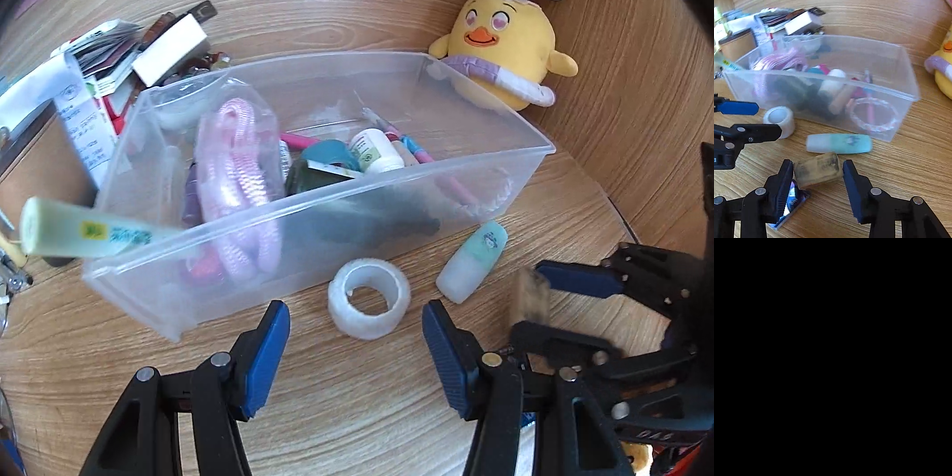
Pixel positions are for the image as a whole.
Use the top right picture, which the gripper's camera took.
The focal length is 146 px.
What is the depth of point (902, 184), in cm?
12.6
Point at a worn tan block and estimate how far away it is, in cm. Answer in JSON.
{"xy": [817, 171], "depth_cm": 11.6}
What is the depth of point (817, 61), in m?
0.292
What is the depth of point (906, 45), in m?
0.270
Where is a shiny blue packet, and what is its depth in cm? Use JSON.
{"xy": [793, 199], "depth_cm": 12.5}
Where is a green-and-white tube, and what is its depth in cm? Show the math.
Location: (839, 143)
Edges: (805, 143), (872, 143)
Size in the image = 872 - 805 = 67 px
Physical size ≈ 7.4 cm
Distance = focal length × physical size / size in the image = 146 × 7.4 / 67 = 16.1 cm
